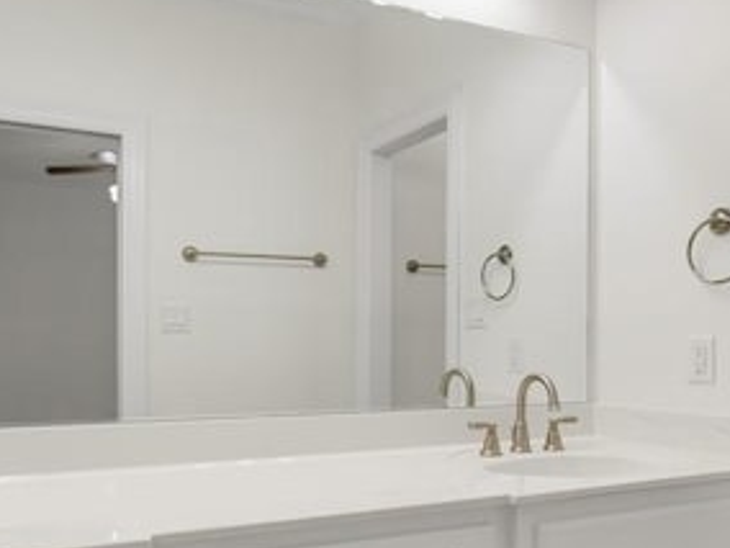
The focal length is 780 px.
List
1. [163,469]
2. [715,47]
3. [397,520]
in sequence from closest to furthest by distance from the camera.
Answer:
1. [397,520]
2. [163,469]
3. [715,47]

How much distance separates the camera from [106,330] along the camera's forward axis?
1.62 metres

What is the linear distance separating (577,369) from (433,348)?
46cm

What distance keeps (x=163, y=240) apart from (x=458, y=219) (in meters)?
0.78

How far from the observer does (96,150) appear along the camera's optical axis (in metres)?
1.63

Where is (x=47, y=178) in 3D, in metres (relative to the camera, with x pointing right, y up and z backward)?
(-0.64, 0.19, -1.57)

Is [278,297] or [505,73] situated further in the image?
[505,73]

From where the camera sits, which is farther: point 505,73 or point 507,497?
point 505,73

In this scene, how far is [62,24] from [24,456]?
87cm

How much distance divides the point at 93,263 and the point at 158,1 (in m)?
0.58

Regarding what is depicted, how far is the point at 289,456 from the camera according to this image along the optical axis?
69.4 inches

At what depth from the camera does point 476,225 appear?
6.84 ft

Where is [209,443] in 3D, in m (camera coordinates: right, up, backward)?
(-0.34, -0.37, -1.68)

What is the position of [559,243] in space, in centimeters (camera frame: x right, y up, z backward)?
(53, 8, -218)

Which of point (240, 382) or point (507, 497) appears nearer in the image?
point (507, 497)

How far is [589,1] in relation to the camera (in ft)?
7.45

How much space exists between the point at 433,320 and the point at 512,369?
0.27m

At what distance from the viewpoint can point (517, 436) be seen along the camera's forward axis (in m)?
1.89

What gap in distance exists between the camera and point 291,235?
1.83m

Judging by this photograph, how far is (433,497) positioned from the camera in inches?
53.4

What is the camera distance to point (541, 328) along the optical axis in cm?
212

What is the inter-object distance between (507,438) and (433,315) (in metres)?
0.38

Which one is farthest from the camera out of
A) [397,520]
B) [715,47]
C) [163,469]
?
[715,47]
